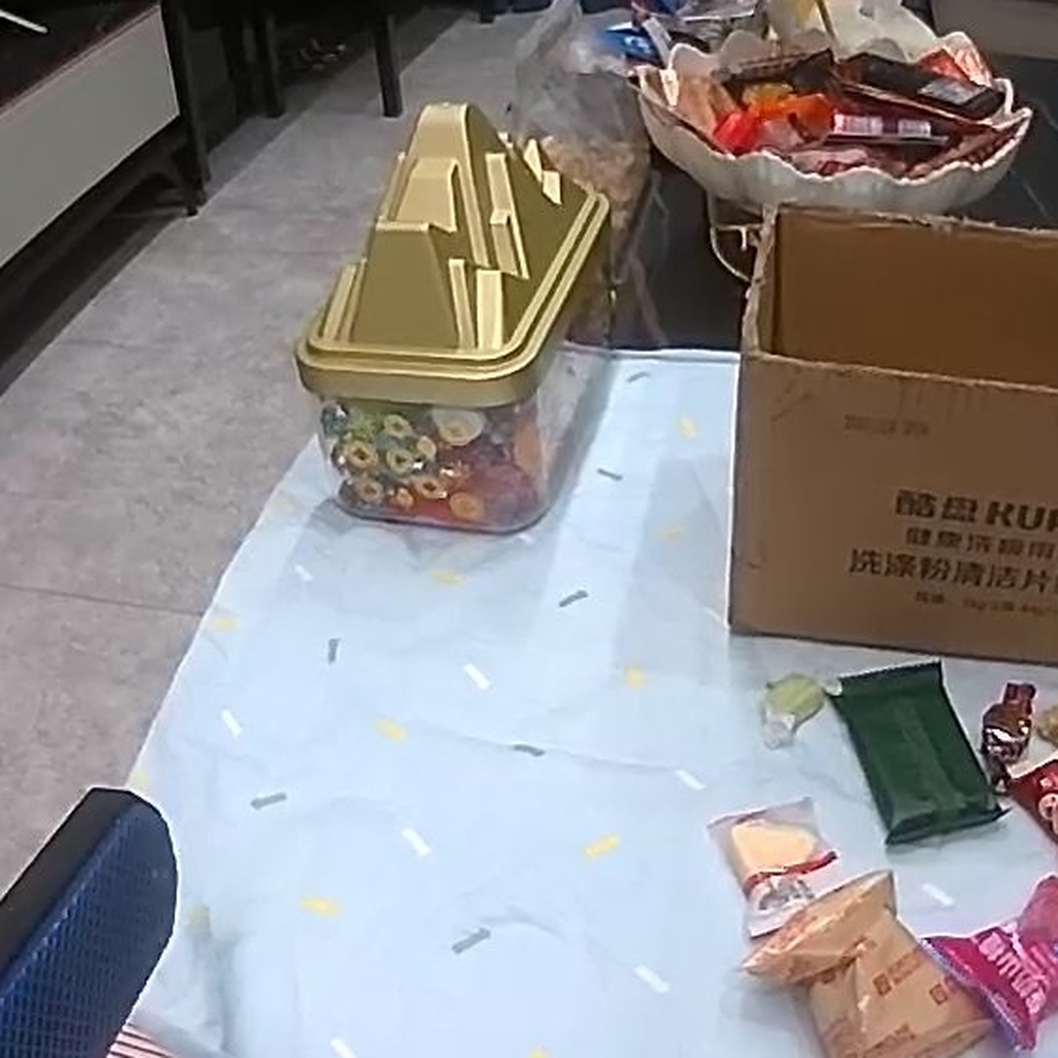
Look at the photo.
<question>Which way should I push the green packet near (917, 758) to get it closer to the gold moulded lid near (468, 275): left or right, from the camera's view? Answer in JSON.</question>
<answer>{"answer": "left"}</answer>
<question>If you convert top-origin pixel y to y-up coordinates using y' = height - y, which has the larger y', the green packet near (917, 758) or the gold moulded lid? Answer in JSON.</question>
<answer>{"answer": "the gold moulded lid"}</answer>
<question>Is it wrong to say that the green packet near (917, 758) sits left of the gold moulded lid from the camera's point of view? Answer in JSON.</question>
<answer>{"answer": "yes"}</answer>
<question>If the photo were a map with north at the top, would the green packet near (917, 758) be south of the gold moulded lid? Answer in JSON.</question>
<answer>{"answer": "yes"}</answer>
